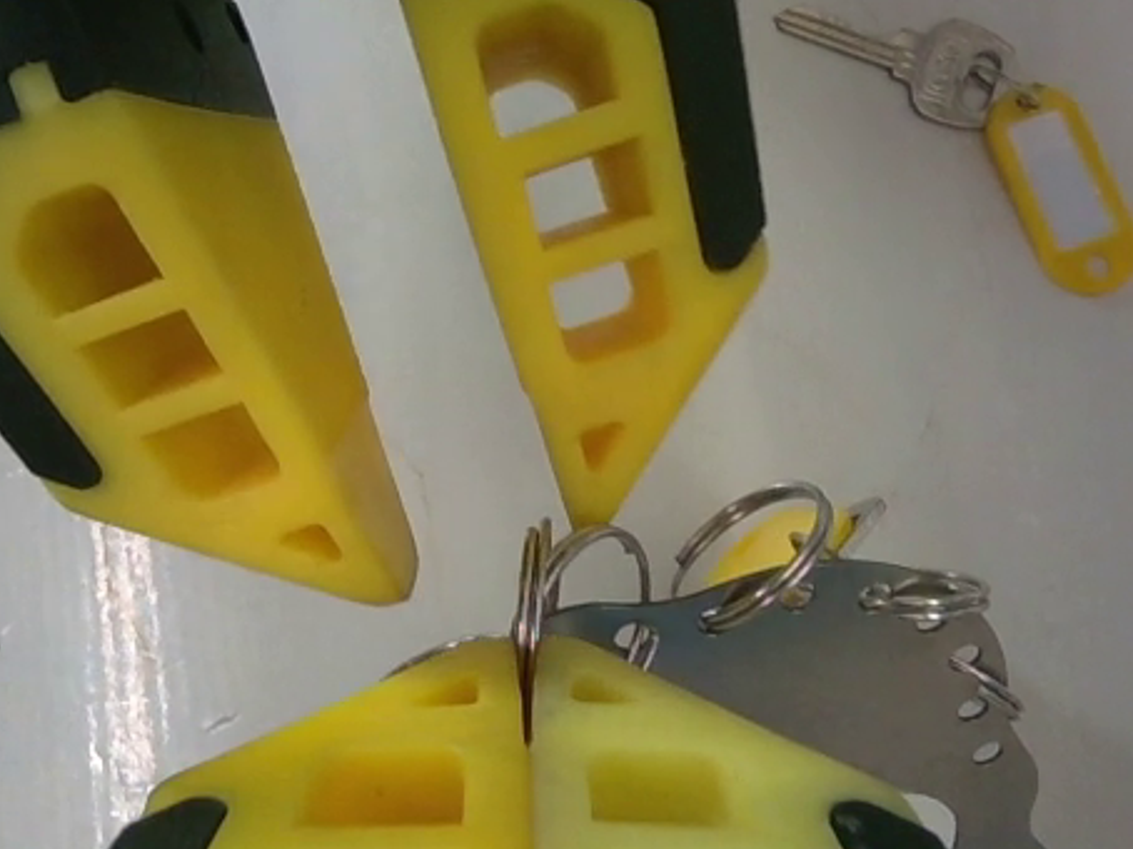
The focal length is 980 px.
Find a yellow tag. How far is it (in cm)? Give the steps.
Location: (1064, 193)
Edge pixels: (1017, 90), (1109, 290)
Size in pixels = √((1109 − 1017)² + (290 − 90)²) = 220 px
Physical size ≈ 4.8 cm
Depth = focal length × physical size / size in pixels = 980 × 4.8 / 220 = 21.4 cm
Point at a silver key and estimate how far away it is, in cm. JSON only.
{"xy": [954, 66], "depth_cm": 22.0}
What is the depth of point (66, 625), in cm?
19.9
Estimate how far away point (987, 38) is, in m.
0.22
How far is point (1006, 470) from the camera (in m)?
0.20
